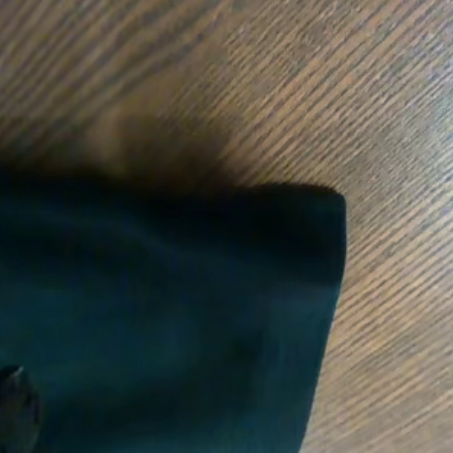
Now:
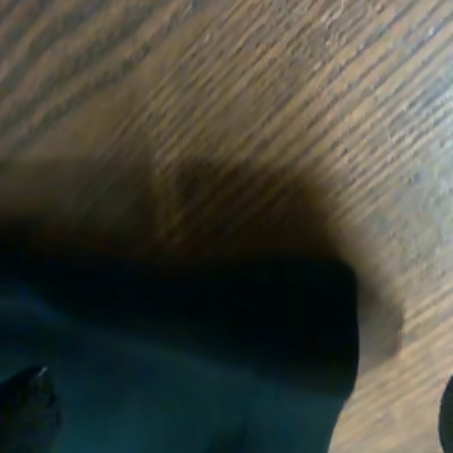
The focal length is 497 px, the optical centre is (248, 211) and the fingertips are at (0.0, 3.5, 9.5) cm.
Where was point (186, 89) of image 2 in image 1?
[226, 65]
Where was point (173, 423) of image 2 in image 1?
[206, 329]
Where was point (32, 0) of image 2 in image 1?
[122, 4]
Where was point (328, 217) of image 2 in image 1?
[325, 158]
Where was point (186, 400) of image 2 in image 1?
[217, 308]
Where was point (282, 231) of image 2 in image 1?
[292, 167]
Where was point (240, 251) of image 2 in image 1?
[262, 185]
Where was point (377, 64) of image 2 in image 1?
[358, 47]
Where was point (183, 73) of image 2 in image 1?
[224, 54]
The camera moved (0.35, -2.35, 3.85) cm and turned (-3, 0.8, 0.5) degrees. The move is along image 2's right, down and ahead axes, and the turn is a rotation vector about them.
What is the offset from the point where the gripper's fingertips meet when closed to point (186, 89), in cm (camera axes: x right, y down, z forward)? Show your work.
In image 1: (226, 65)
Lens distortion: small
Without the rotation = (226, 65) rotated by (3, -0.8, -0.5) degrees = (217, 36)
Shift in y = 36 − 89 = -53 px
Pixels from centre = 36 − 211 = -175 px
Depth = (focal length × move down − pixels from centre × move ahead) ÷ shift = (497 × (-2.35) − (-175) × 3.85) ÷ (-53) = (-1167.95 − (-673.75)) ÷ (-53) = -494.2 ÷ (-53) = 9.3 cm
Right of the camera = (x − centre x) × depth ÷ focal length = (186 − 248) × 9.3 ÷ 497 = -1.2 cm
Down from the camera = (y − centre y) × depth ÷ focal length = (89 − 211) × 9.3 ÷ 497 = -2.3 cm
From the fingertips = (right, down, depth) − fingertips = (-1.2, -2.3, 9.3) − (0.0, 3.5, 9.5) = (-1.2, -5.8, -0.2) cm
If I closed now, would that point be between the fingertips? no
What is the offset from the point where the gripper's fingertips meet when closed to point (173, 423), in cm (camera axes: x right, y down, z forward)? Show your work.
In image 1: (206, 329)
Lens distortion: small
Without the rotation = (206, 329) rotated by (3, -0.8, -0.5) degrees = (200, 302)
Shift in y = 302 − 423 = -121 px
Pixels from centre = 302 − 211 = 91 px
Depth = (focal length × move down − pixels from centre × move ahead) ÷ shift = (497 × (-2.35) − 91 × 3.85) ÷ (-121) = (-1167.95 − 350.35) ÷ (-121) = -1518.3 ÷ (-121) = 12.5 cm
Right of the camera = (x − centre x) × depth ÷ focal length = (173 − 248) × 12.5 ÷ 497 = -1.9 cm
Down from the camera = (y − centre y) × depth ÷ focal length = (423 − 211) × 12.5 ÷ 497 = 5.3 cm
From the fingertips = (right, down, depth) − fingertips = (-1.9, 5.3, 12.5) − (0.0, 3.5, 9.5) = (-1.9, 1.8, 3.0) cm
If I closed now, would that point be between the fingertips? no
